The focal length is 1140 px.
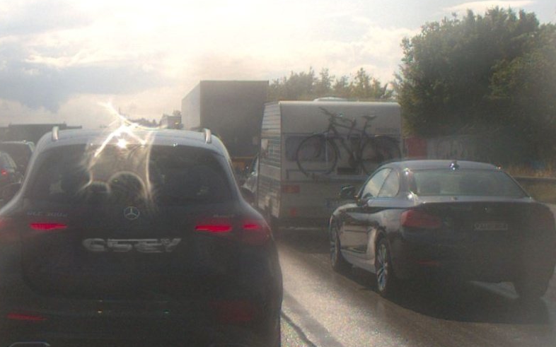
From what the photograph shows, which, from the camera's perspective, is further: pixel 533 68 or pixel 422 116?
pixel 422 116

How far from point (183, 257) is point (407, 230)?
5.86 m

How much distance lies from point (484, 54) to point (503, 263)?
159 ft

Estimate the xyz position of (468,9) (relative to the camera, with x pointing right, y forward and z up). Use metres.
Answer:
(9.88, 60.90, 8.20)

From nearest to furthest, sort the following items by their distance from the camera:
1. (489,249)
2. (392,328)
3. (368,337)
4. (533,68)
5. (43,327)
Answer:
(43,327) → (368,337) → (392,328) → (489,249) → (533,68)

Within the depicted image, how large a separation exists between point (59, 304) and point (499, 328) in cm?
513

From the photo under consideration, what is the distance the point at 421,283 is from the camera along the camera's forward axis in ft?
38.8

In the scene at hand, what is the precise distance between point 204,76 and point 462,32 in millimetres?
25860

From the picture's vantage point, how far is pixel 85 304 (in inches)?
242

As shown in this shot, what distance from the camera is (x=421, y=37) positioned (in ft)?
210

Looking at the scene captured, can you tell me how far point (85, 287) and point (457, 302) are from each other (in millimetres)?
6399

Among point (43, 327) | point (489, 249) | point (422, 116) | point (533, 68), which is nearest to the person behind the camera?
point (43, 327)

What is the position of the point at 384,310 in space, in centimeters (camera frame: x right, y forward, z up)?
(103, 1136, -127)

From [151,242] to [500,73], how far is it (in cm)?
4919

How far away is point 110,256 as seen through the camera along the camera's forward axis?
6.28 m

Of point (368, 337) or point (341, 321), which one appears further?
point (341, 321)

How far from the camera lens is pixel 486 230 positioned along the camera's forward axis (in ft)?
38.4

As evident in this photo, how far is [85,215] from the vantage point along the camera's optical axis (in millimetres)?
6207

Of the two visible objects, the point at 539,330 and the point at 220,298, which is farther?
the point at 539,330

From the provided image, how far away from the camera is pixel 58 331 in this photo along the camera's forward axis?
6259 millimetres

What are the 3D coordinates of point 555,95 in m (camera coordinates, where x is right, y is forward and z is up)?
(12.48, 53.20, 3.36)

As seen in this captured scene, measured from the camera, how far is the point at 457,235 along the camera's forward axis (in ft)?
38.7

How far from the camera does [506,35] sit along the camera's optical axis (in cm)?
5970
